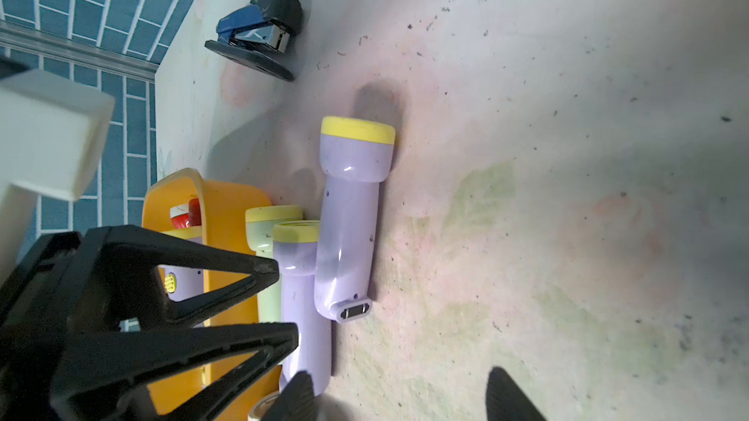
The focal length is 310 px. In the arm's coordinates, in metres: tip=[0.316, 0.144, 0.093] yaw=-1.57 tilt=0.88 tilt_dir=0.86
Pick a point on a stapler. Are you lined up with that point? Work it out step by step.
Stapler: at (255, 33)
Spot straight below the gripper: (505, 321)
Offset right in the image ≈ -0.223 m
Offset up in the image ≈ 0.215 m
Image right, in the arm's axes = (cos(yaw), sin(yaw)) = (cos(-1.57), sin(-1.57)) = (0.001, -1.000)
Image up, in the arm's axes = (-sin(yaw), cos(yaw)) = (1.000, 0.001)
Move = offset right × image right + offset up × image up = -0.223 × (0.001, -1.000) + 0.215 × (1.000, 0.001) = (0.215, 0.223) m
Target = tip + move = (0.316, 0.144) + (0.215, 0.223) = (0.531, 0.367) m
Length of the move = √(0.215² + 0.223²) = 0.310 m
Lined up (within 0.02 m)? 0.310 ≥ 0.02, so no
